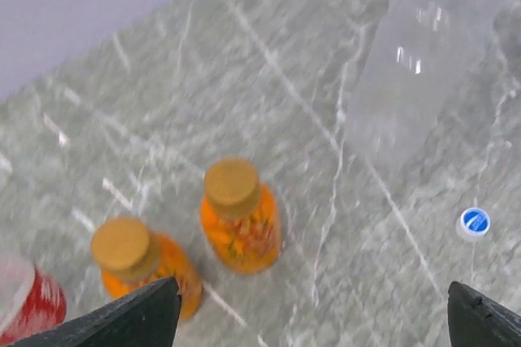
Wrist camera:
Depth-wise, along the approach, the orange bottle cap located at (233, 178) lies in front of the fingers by 16.5 cm.
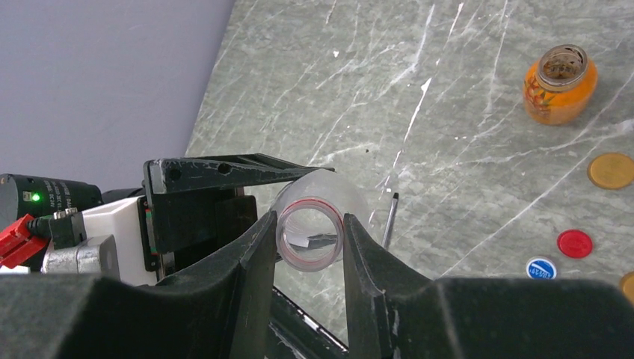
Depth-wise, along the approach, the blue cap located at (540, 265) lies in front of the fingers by 8.2 cm.
